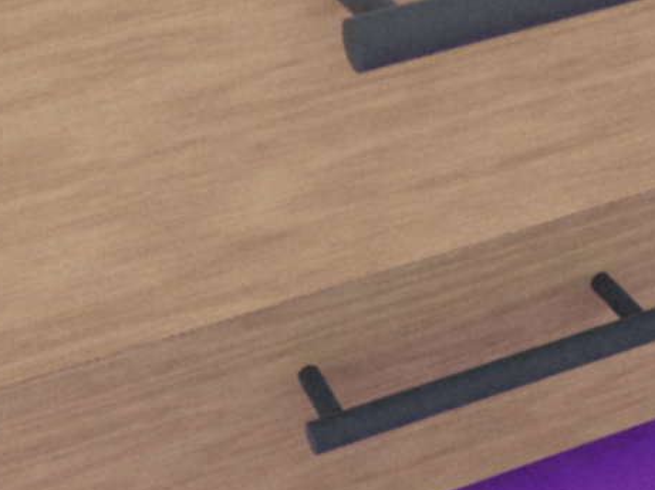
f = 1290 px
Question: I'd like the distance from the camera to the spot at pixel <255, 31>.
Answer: 27.2 centimetres

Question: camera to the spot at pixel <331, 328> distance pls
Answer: 42.3 centimetres

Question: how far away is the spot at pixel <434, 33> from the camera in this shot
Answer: 24.6 centimetres

